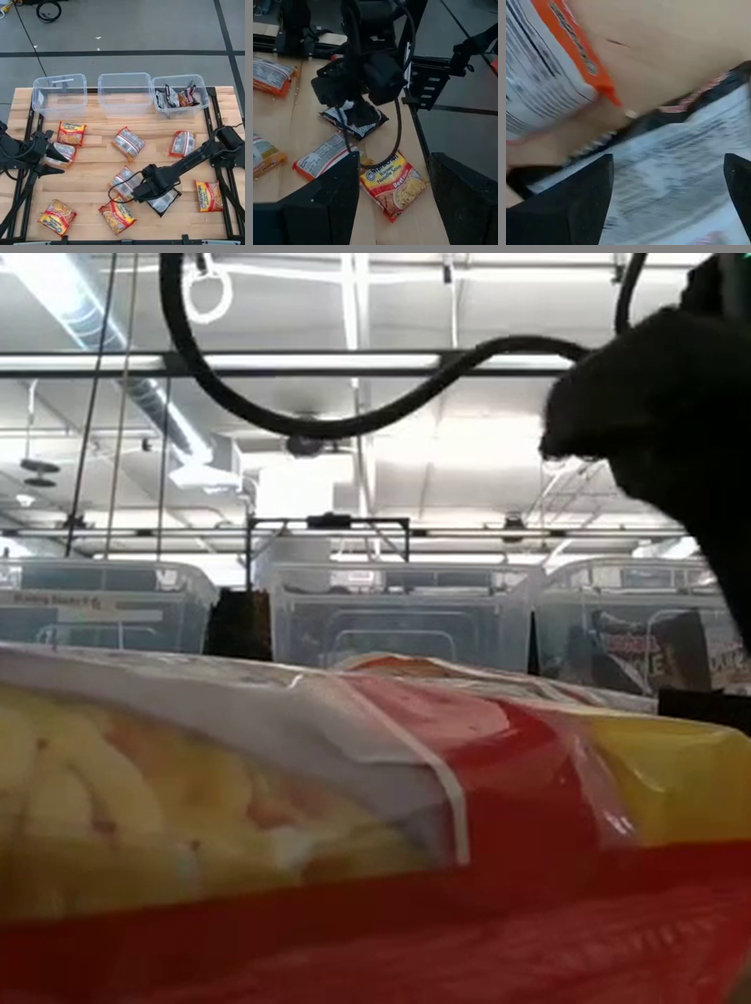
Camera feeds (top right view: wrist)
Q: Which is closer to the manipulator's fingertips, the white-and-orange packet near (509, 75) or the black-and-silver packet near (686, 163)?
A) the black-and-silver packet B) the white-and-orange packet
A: A
